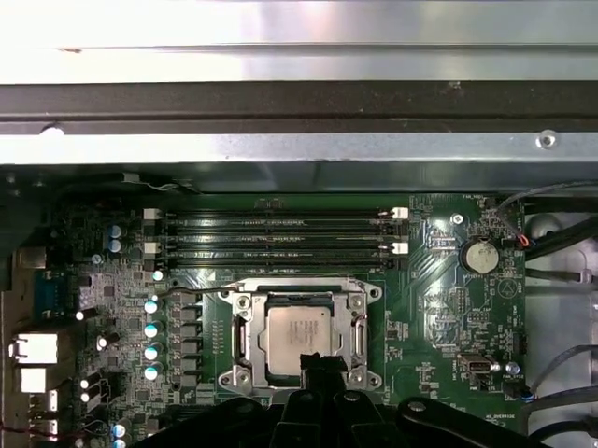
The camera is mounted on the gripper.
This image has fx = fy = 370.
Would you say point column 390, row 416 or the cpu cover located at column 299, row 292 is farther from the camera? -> the cpu cover located at column 299, row 292
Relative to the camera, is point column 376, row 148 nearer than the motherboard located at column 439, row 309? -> yes
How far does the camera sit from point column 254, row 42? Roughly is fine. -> 0.26m
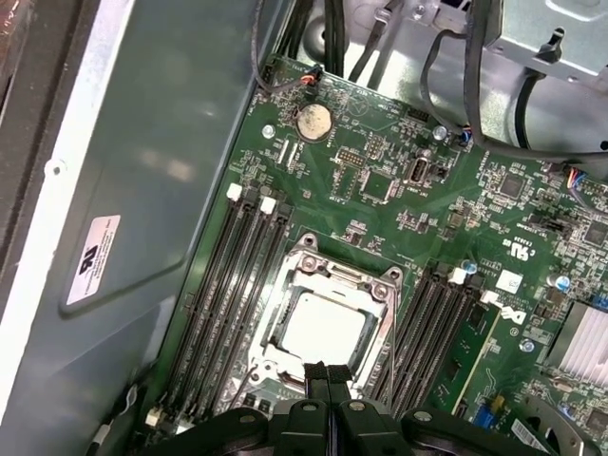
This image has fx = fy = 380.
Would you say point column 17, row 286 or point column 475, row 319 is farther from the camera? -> point column 475, row 319
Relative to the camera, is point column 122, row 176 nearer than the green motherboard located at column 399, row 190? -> yes
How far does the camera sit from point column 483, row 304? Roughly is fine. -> 0.21m
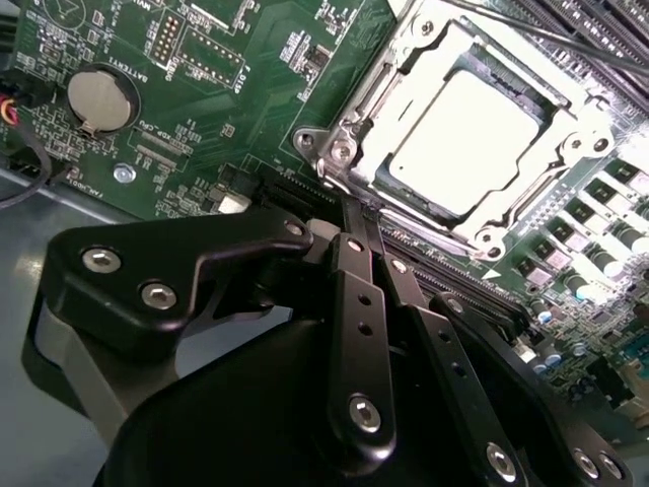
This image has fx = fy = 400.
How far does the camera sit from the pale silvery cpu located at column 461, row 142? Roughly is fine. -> 0.14m
